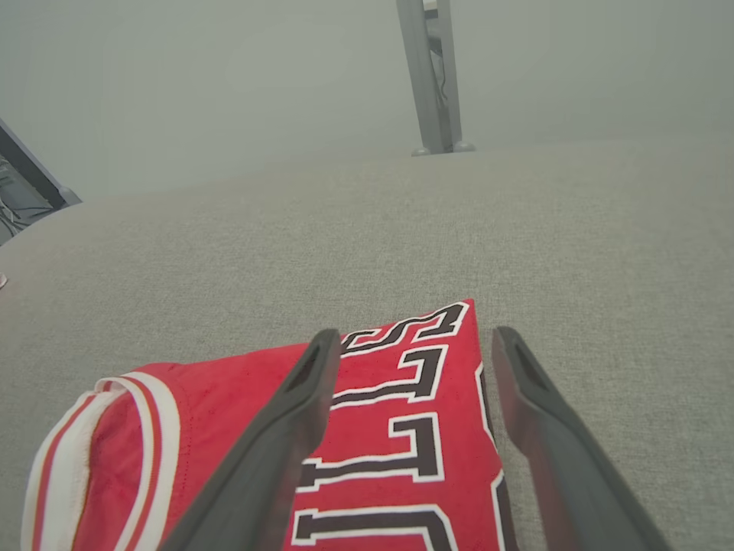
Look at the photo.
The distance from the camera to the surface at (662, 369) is 17 cm.
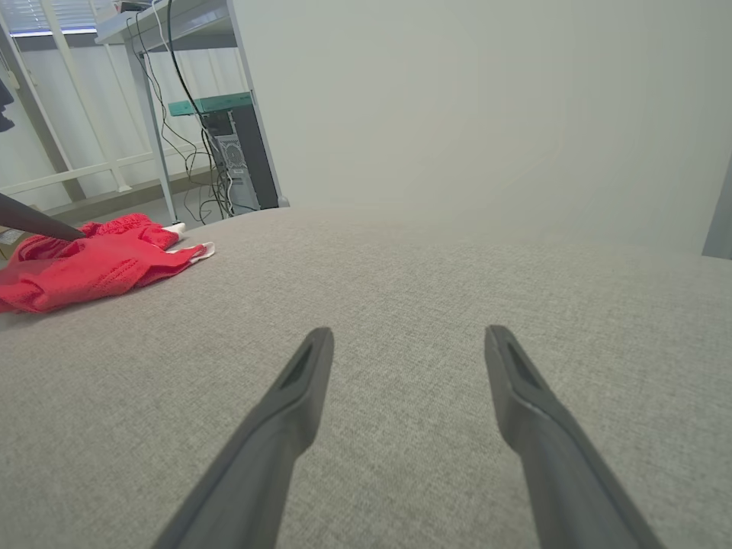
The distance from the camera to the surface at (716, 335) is 15 cm.
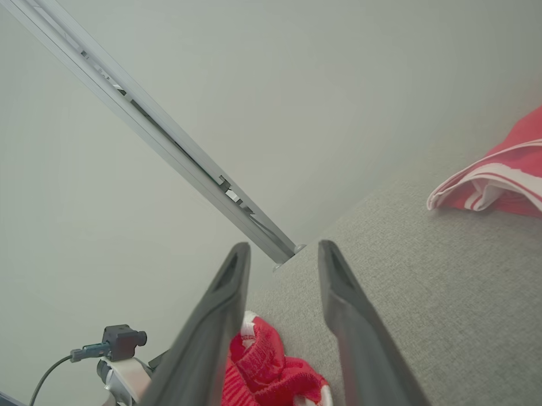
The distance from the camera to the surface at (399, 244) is 26 cm.
